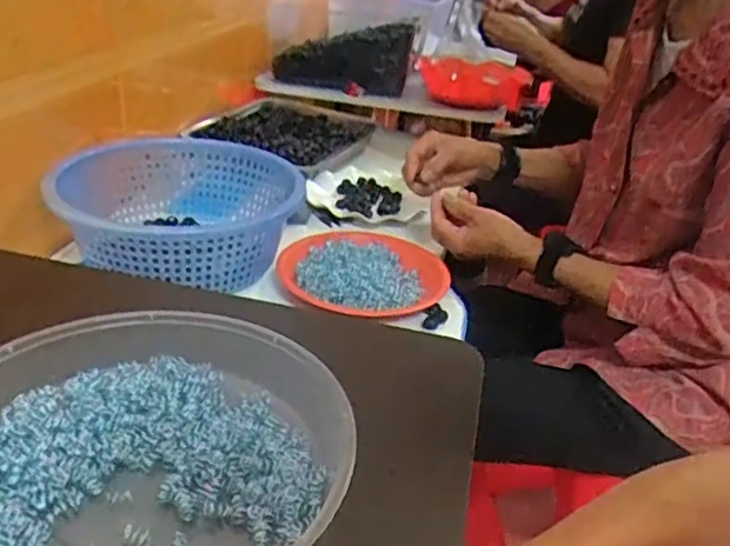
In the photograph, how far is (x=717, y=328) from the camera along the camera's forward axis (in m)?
0.69

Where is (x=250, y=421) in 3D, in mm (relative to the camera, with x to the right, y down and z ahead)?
(-70, 91, 424)

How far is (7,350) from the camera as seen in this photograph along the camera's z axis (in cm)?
42.9

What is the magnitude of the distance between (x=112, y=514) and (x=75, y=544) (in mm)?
23

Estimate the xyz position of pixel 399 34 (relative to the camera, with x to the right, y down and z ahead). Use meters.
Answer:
(0.067, -0.463, 1.350)

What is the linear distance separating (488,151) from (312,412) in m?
0.63

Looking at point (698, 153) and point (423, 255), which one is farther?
point (423, 255)

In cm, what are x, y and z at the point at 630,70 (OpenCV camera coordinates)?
(25.5, -19.5, 66.9)

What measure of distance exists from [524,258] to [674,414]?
0.24m

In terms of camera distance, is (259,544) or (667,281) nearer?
(259,544)

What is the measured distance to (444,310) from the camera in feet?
2.54

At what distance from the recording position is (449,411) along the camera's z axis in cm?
63.6

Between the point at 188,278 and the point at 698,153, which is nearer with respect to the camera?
the point at 698,153

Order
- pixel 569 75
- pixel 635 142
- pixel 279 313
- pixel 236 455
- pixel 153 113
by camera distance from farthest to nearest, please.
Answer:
pixel 153 113
pixel 569 75
pixel 635 142
pixel 279 313
pixel 236 455

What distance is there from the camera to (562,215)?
3.719ft

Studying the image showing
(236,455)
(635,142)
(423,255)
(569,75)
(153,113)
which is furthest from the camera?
(153,113)

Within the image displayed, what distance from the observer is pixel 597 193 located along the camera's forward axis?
0.85 meters

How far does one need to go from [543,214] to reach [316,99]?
54.2cm

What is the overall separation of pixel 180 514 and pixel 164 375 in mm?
116

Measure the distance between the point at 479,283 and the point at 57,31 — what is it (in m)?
0.66

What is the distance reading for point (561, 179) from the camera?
3.366 ft

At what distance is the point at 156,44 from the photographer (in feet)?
4.74

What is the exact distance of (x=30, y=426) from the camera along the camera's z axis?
40.4 cm
